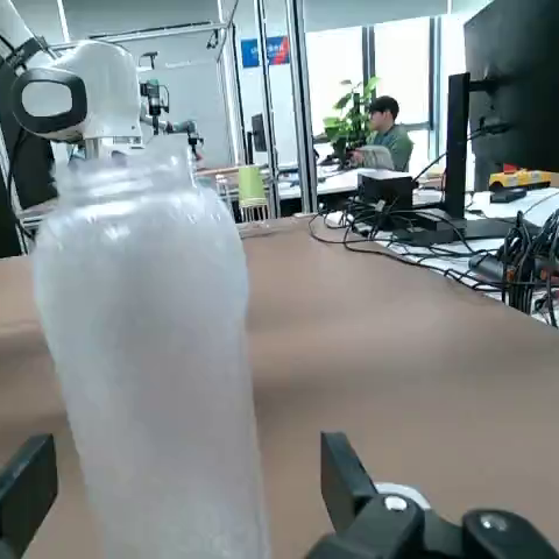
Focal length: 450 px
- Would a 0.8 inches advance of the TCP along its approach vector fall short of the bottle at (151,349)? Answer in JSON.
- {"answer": false}
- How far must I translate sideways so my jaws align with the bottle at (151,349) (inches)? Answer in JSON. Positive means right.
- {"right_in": -0.6}
